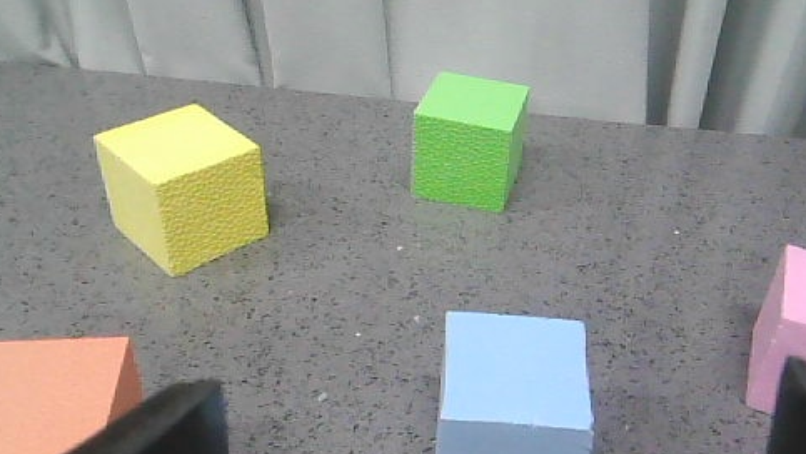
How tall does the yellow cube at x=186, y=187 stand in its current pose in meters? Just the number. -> 0.061
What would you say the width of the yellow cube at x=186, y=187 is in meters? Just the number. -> 0.089
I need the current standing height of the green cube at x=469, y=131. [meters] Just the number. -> 0.061
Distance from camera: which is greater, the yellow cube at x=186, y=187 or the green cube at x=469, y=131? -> green cube
